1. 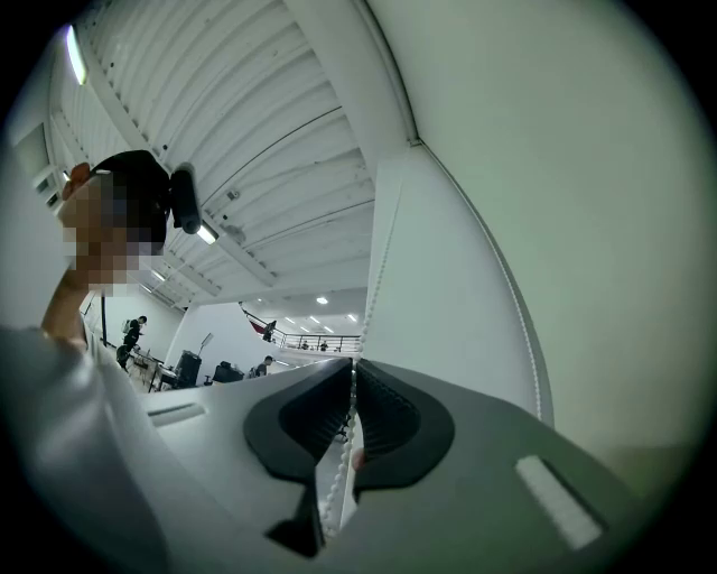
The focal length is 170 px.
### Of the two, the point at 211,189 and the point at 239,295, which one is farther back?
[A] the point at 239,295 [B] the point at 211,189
A

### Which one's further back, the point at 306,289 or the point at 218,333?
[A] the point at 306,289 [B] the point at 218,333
B

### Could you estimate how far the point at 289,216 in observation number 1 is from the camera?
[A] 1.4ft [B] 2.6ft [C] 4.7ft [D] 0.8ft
C

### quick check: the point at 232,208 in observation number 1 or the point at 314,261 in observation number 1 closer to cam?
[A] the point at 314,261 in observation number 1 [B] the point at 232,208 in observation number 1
B

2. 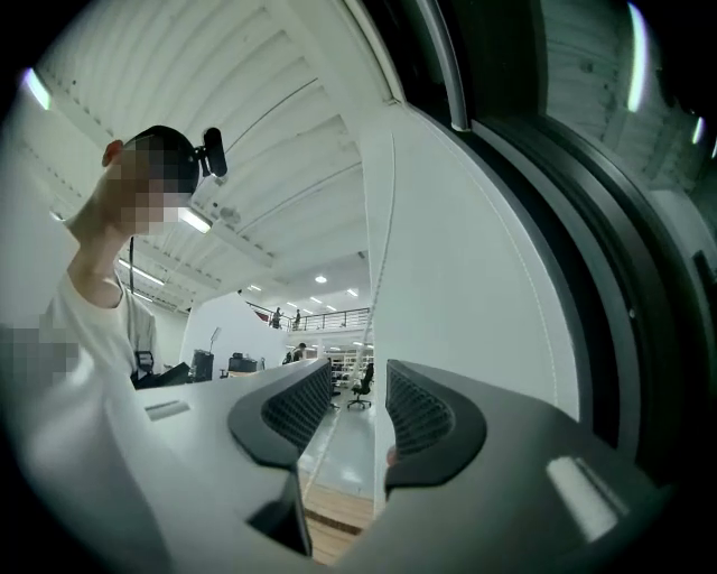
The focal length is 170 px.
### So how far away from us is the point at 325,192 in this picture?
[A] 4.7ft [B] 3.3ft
A

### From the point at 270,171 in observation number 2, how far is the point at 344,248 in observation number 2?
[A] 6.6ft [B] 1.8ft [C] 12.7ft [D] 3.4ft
D

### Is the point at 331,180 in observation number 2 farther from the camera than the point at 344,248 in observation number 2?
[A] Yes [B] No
B

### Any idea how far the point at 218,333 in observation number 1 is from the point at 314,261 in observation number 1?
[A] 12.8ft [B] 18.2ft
A

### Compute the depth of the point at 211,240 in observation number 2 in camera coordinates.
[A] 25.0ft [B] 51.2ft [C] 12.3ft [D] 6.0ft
D

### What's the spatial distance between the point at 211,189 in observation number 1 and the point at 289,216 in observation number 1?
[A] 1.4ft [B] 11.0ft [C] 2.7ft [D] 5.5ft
C

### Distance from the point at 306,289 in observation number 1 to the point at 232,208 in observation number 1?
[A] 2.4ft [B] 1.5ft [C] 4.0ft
C

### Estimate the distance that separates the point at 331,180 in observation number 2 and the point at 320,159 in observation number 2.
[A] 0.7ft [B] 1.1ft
A

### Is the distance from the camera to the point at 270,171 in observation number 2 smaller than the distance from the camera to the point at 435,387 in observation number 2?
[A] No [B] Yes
A

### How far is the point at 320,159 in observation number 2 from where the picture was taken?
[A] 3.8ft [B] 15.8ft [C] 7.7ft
A

